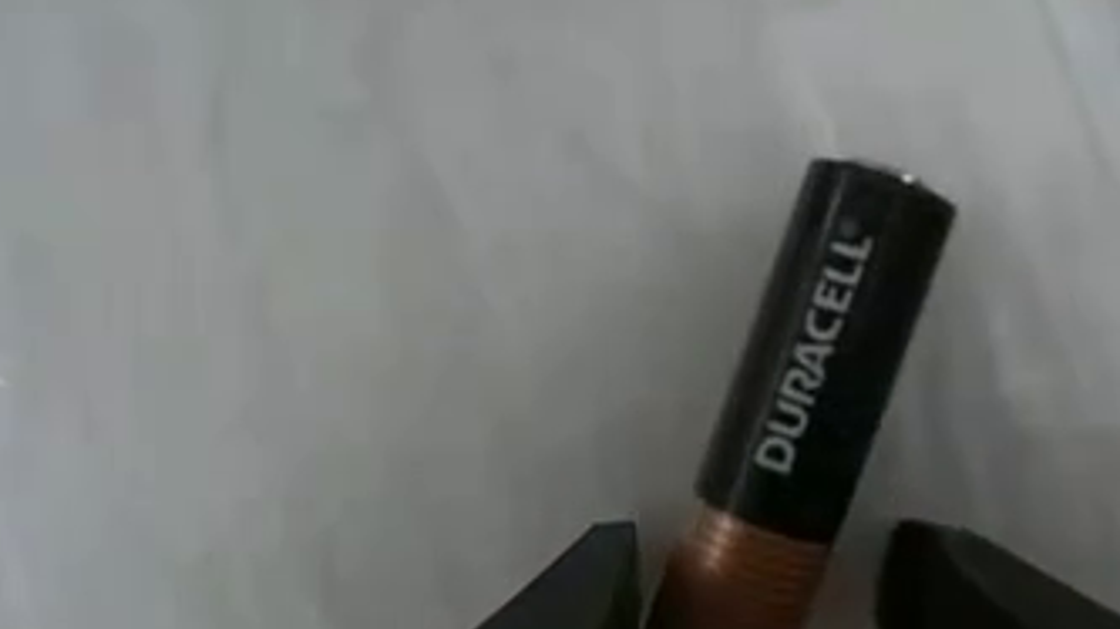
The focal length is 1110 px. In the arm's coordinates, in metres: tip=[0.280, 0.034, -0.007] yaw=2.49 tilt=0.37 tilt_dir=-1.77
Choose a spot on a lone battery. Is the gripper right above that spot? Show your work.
Lone battery: at (795, 425)
Going straight down, the gripper lands at: (791, 592)
Offset right in the picture ≈ 0.002 m
Offset up in the picture ≈ 0.018 m
Picture right, in the arm's axes = (cos(yaw), sin(yaw)) = (cos(2.49), sin(2.49)) = (-0.795, 0.606)
Picture up, in the arm's axes = (-sin(yaw), cos(yaw)) = (-0.606, -0.795)
Move = offset right × picture right + offset up × picture up = 0.002 × (-0.795, 0.606) + 0.018 × (-0.606, -0.795) = (-0.012, -0.013) m
New position = tip + move = (0.280, 0.034) + (-0.012, -0.013) = (0.268, 0.021) m
Length of the move = √((-0.012)² + (-0.013)²) = 0.018 m
Lined up (within 0.02 m)? 0.018 < 0.02, so yes
